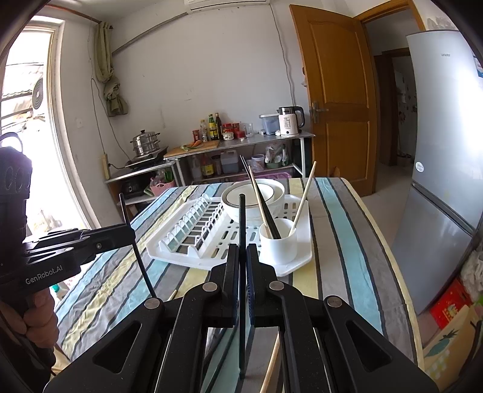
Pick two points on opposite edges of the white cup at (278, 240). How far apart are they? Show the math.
Real span ~ 6.3 cm
Edges: (260, 242), (296, 240)
Apparent span = sqrt((296 - 260)**2 + (242 - 240)**2) = 36 px
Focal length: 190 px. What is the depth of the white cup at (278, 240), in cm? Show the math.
Distance from the camera = focal length * real span / apparent span = 190 * 6.3 / 36 = 33.2 cm
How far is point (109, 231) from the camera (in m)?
0.130
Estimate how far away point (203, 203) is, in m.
0.574
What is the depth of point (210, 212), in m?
0.543
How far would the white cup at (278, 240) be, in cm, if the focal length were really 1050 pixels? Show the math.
Distance from the camera = focal length * real span / apparent span = 1050 * 6.3 / 36 = 183.8 cm
